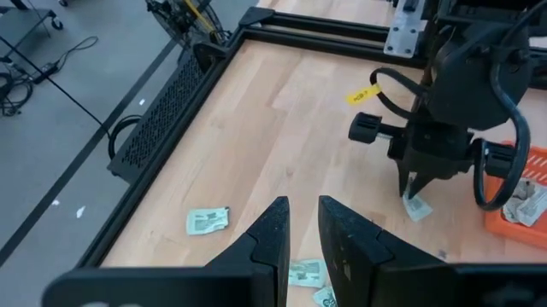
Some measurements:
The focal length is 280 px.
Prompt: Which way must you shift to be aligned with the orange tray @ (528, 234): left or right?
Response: right

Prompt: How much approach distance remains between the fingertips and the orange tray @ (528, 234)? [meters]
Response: ~0.162 m

